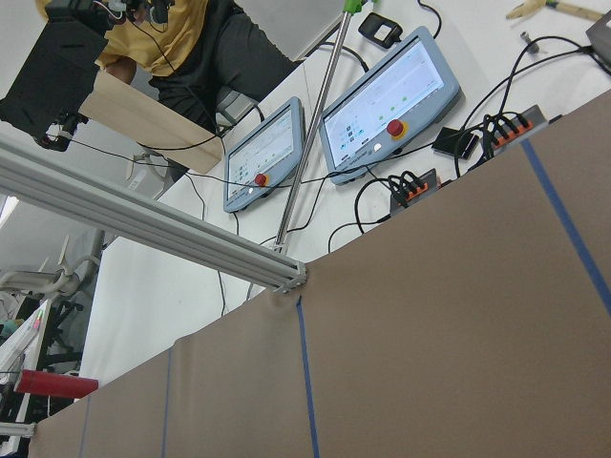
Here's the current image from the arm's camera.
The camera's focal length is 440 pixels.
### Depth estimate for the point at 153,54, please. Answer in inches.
60.0in.

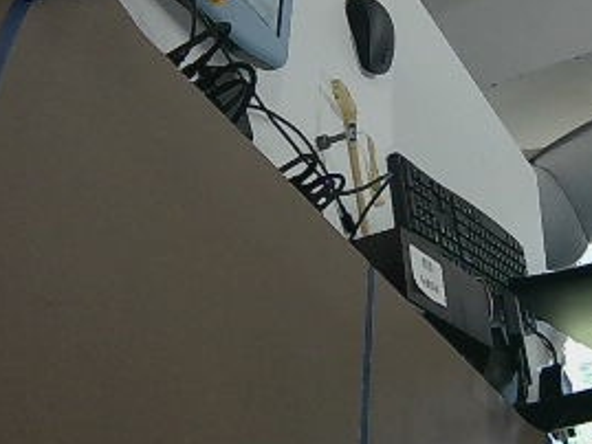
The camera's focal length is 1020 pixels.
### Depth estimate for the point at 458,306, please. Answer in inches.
44.7in.

